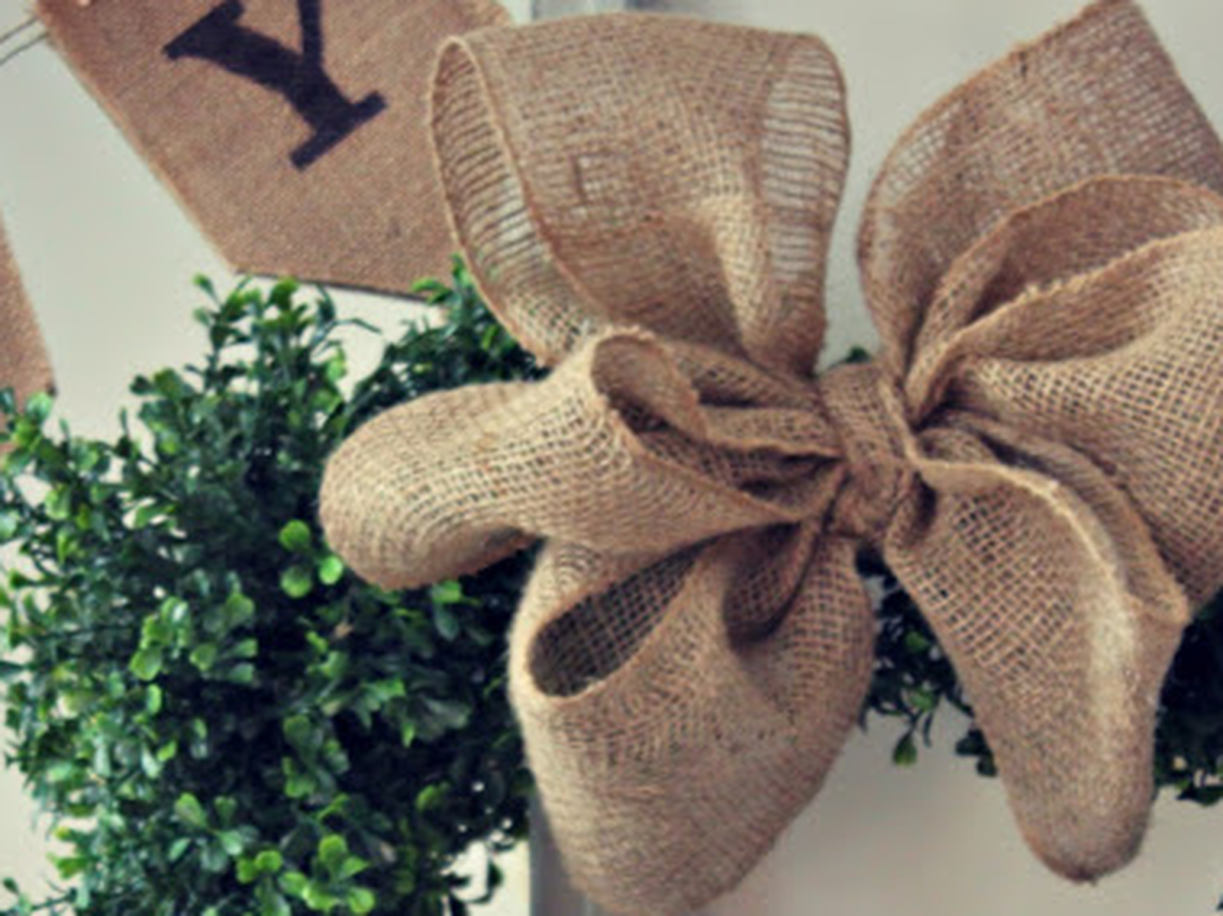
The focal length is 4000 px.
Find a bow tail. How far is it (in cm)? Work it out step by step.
Location: (1047, 633)
Endpoints: (979, 437), (1121, 862)
Apparent span = √((1121 - 979)² + (862 - 437)²) = 448 px
Physical span ≈ 12.8 cm
Distance = focal length · physical span / apparent span = 4000 · 12.8 / 448 = 114.3 cm
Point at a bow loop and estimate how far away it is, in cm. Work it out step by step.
Location: (646, 182)
Endpoints: (434, 130), (834, 224)
Apparent span = √((834 - 434)² + (224 - 130)²) = 411 px
Physical span ≈ 11.7 cm
Distance = focal length · physical span / apparent span = 4000 · 11.7 / 411 = 113.9 cm
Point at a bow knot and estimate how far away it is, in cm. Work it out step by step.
Location: (869, 446)
Endpoints: (863, 362), (876, 543)
Apparent span = √((876 - 863)² + (543 - 362)²) = 181 px
Physical span ≈ 5.2 cm
Distance = focal length · physical span / apparent span = 4000 · 5.2 / 181 = 114.9 cm
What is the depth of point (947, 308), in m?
1.153
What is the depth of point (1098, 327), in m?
1.146
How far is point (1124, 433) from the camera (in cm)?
112.6
